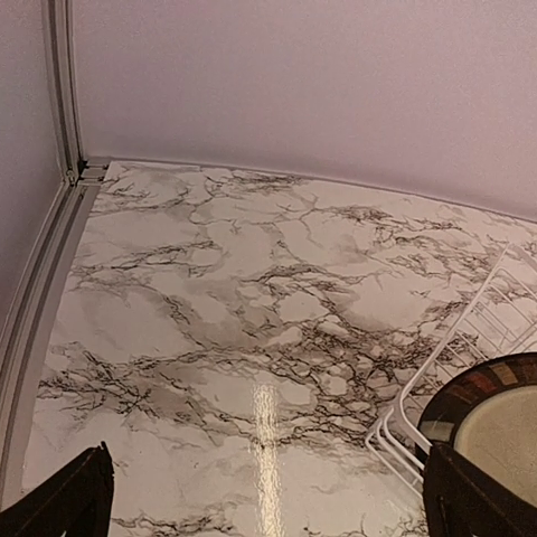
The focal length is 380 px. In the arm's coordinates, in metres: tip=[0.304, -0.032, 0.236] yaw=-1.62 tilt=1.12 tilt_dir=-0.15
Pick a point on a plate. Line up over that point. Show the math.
Plate: pixel (530, 416)
Going straight down, the gripper lands at: (214, 513)
Error right in the image ≈ 0.210 m
Error up in the image ≈ 0.035 m
Image right, in the arm's axes = (cos(yaw), sin(yaw)) = (cos(-1.62), sin(-1.62)) = (-0.049, -0.999)
Image up, in the arm's axes = (-sin(yaw), cos(yaw)) = (0.999, -0.049)
Move = error right · image right + error up · image up = 0.210 · (-0.049, -0.999) + 0.035 · (0.999, -0.049) = (0.025, -0.212) m
Goal = tip + move = (0.304, -0.032) + (0.025, -0.212) = (0.329, -0.244) m
Length of the move = √(0.025² + (-0.212)²) = 0.213 m
Lined up before moving (within 0.02 m)? 0.213 ≥ 0.02, so no
